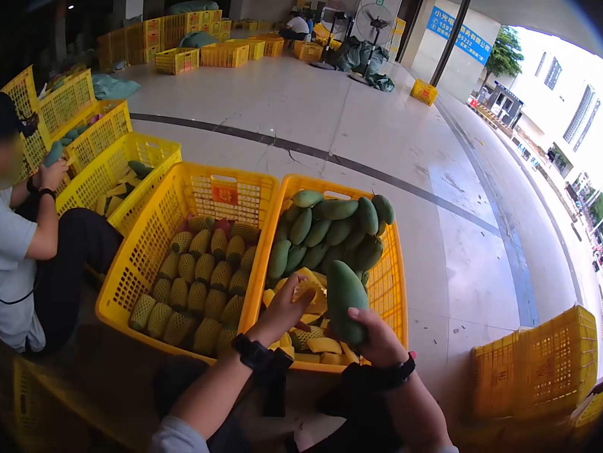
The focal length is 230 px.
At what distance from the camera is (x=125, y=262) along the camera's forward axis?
20.35 inches

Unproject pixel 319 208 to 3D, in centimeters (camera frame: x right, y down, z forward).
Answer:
(6.0, -5.9, 77.3)

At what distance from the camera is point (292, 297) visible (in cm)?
34.7

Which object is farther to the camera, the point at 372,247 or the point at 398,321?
the point at 372,247

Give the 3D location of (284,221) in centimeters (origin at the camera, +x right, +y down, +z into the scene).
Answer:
(-6.0, -1.8, 81.6)

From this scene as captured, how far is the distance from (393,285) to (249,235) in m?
0.573

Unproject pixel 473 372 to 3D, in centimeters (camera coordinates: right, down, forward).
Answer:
(78.7, 65.1, 66.8)

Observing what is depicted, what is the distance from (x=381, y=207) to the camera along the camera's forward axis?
29.22 inches

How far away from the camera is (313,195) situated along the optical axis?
2.527 ft

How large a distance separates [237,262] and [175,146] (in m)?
0.532

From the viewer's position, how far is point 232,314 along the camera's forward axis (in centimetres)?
68.2

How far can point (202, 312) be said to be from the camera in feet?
2.228

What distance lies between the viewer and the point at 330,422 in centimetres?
53.1

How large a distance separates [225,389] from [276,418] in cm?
49.7

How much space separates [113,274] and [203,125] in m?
1.335

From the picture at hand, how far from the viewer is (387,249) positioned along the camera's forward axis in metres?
0.740

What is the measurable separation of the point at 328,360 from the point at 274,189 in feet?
1.853

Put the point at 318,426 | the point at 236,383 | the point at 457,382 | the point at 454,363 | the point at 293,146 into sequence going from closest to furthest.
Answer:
the point at 236,383, the point at 318,426, the point at 457,382, the point at 454,363, the point at 293,146

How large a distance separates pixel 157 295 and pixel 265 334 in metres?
0.576

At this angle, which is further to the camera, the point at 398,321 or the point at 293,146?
the point at 293,146

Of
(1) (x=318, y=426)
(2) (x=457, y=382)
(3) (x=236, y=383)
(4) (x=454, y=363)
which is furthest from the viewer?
(4) (x=454, y=363)

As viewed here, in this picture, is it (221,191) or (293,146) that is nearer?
(221,191)

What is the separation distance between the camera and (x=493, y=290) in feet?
3.289
